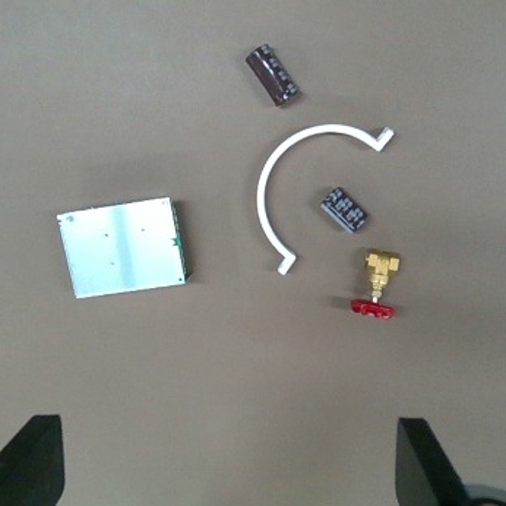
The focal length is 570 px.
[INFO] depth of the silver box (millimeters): 631
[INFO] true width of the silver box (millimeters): 131
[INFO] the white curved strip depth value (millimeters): 612
